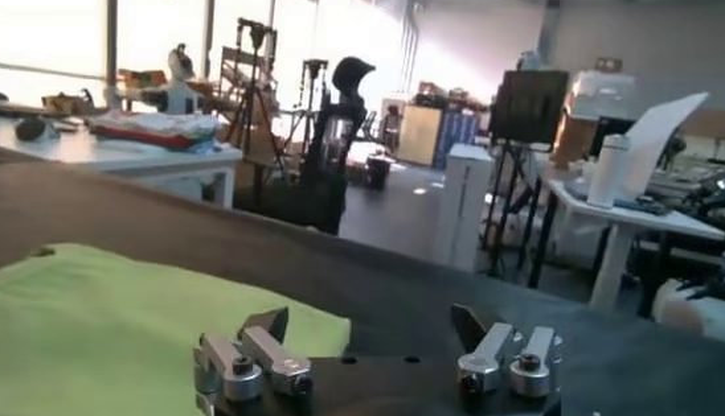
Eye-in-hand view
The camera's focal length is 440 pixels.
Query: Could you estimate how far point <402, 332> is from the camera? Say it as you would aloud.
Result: Thirty-nine centimetres.
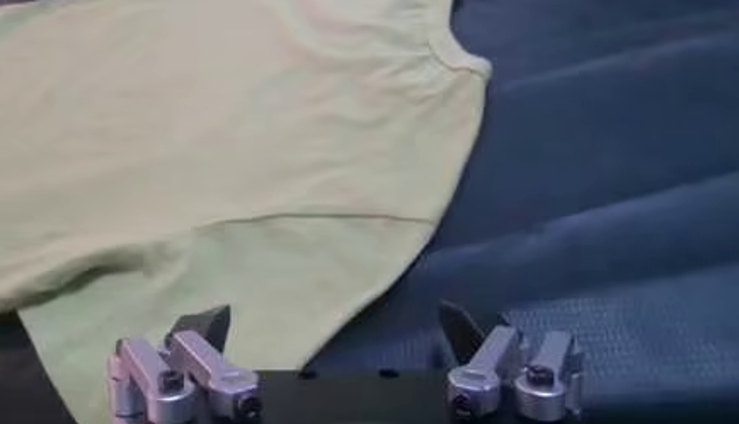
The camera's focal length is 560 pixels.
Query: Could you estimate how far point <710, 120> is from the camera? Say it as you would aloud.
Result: Thirty-three centimetres.
